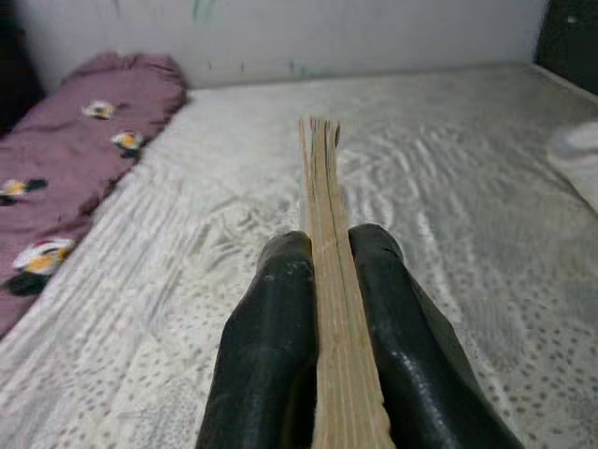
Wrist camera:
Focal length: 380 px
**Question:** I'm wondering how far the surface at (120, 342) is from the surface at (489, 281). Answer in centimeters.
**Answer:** 52cm.

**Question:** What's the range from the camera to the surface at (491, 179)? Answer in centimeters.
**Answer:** 76cm.

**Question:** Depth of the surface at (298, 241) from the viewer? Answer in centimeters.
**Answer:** 9cm.

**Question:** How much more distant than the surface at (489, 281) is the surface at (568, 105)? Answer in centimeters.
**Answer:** 47cm.

